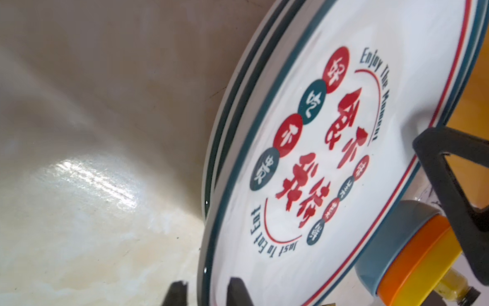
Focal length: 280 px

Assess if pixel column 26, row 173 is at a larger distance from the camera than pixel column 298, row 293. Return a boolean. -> false
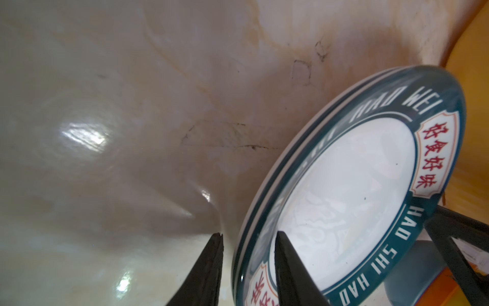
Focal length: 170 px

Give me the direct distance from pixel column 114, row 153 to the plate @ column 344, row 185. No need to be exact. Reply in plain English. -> 137 millimetres or so.
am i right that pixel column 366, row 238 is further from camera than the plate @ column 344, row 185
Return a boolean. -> true
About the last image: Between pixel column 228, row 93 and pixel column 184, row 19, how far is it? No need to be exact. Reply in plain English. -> roughly 30 millimetres
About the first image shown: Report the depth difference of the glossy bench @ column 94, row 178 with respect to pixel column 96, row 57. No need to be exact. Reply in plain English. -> by 20 millimetres
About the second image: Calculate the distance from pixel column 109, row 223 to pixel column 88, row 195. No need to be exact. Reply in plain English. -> Roughly 16 millimetres in a straight line.
